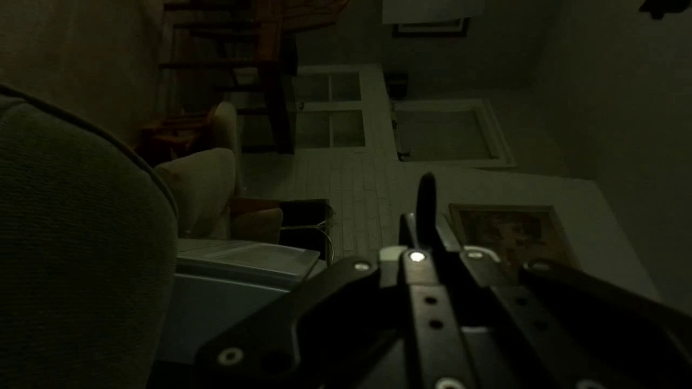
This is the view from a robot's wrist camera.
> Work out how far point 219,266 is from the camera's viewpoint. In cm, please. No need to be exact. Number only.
48
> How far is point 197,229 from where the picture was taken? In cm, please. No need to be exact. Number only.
102
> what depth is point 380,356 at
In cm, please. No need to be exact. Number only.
9
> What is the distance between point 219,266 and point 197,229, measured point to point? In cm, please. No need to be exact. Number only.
59
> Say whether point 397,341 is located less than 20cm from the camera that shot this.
Yes.
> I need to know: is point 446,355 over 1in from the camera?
Yes.
